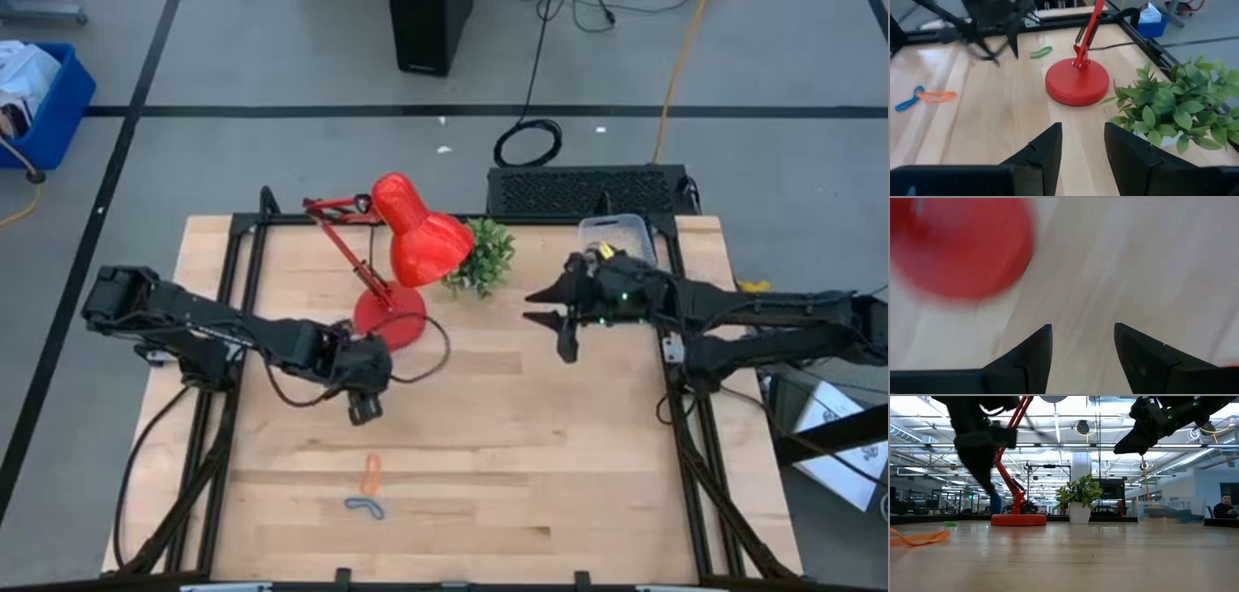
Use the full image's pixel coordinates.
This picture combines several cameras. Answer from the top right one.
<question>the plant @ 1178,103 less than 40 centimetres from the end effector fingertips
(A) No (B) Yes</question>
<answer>(B)</answer>
